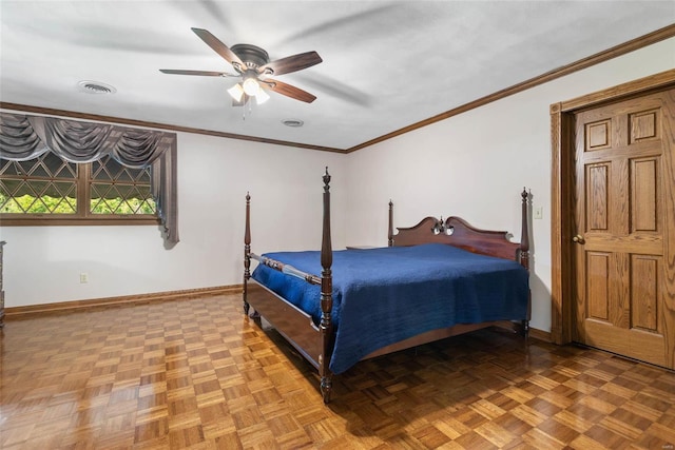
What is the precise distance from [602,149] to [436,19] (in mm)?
1699

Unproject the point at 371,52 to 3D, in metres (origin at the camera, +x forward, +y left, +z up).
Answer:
(2.32, -0.25, 1.28)

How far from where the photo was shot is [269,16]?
190 centimetres

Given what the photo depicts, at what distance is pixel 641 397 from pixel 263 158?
4589 millimetres

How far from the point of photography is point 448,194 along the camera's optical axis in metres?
3.61

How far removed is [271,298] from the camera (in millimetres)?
2648

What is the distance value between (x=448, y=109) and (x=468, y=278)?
6.76 feet

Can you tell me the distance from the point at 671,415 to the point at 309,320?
6.51 feet

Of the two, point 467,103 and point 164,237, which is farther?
point 164,237

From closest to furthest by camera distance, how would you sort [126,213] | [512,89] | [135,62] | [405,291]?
[405,291]
[135,62]
[512,89]
[126,213]

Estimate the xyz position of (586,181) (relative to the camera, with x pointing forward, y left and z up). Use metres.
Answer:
(2.54, -2.02, 0.35)

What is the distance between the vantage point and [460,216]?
3.45 metres

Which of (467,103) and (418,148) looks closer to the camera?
(467,103)

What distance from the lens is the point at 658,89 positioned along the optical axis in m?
2.16

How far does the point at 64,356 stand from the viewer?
2.38m

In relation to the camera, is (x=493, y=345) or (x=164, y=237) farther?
(x=164, y=237)

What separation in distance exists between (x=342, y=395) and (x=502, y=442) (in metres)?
0.85

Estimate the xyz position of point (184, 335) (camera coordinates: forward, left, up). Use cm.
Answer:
(280, 137, -99)

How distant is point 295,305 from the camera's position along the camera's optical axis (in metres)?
2.30

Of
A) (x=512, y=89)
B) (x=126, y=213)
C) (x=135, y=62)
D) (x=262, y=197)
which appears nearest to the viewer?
(x=135, y=62)

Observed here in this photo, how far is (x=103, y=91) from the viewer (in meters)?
3.00

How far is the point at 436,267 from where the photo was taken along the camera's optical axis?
2.36 m

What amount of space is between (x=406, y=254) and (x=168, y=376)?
222cm
